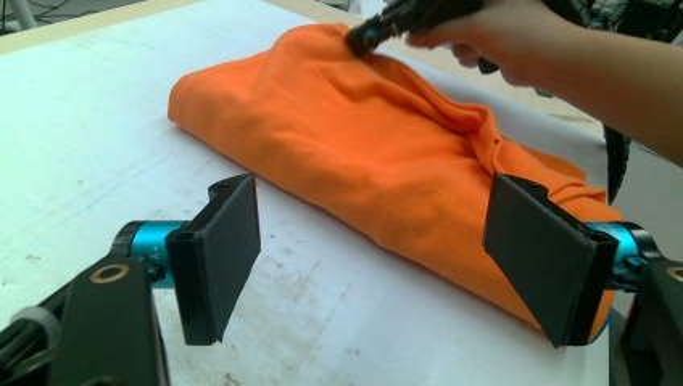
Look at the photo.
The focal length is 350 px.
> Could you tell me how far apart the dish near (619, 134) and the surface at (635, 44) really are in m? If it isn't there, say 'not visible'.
not visible
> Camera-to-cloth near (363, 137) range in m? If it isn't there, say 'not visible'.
0.262 m.
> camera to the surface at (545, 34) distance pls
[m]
0.276 m.
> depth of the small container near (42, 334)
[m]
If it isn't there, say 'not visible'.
not visible
